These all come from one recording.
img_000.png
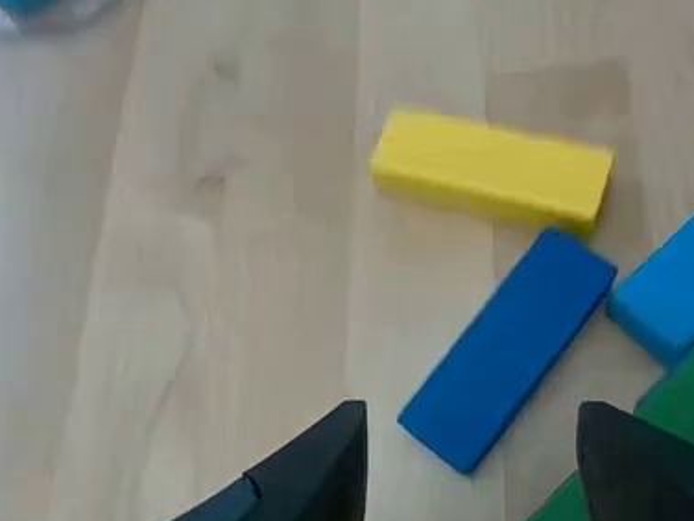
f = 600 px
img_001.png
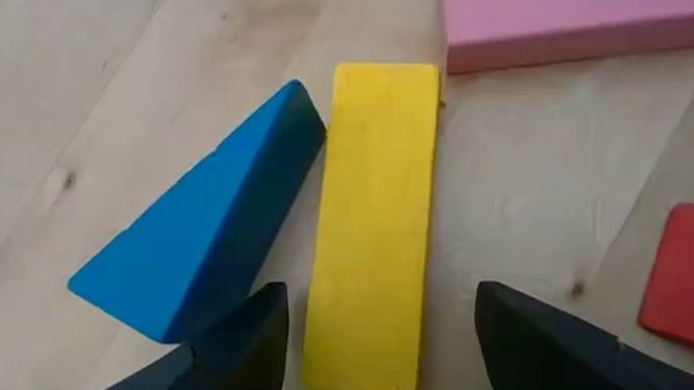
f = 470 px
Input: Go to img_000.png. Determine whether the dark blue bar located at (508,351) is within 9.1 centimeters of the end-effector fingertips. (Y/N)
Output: Y
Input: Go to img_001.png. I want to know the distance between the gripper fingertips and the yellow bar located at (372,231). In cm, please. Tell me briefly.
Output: Distance is 2 centimeters.
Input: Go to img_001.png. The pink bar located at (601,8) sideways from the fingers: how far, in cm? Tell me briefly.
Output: Estimate: 5 centimeters right.
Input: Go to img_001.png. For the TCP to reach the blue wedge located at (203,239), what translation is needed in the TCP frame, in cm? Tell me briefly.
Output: Shift 4 centimeters left, 2 centimeters up and 1 centimeter back.
